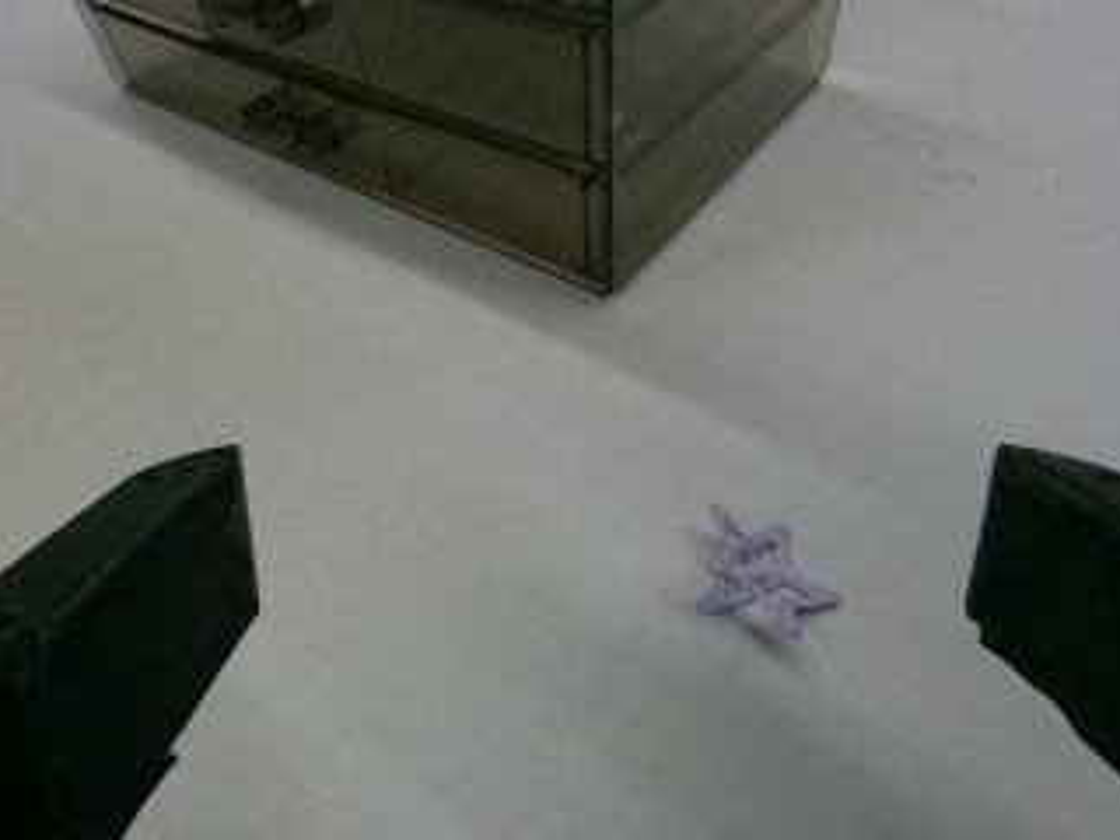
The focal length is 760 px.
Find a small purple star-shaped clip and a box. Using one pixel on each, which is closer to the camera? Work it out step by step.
Small purple star-shaped clip: at (771, 586), depth ≈ 14.4 cm
Box: at (544, 120), depth ≈ 17.3 cm
Comparison: 14.4 < 17.3
Answer: small purple star-shaped clip
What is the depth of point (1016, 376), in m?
0.172
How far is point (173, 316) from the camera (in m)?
0.210
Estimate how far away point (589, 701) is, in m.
0.134
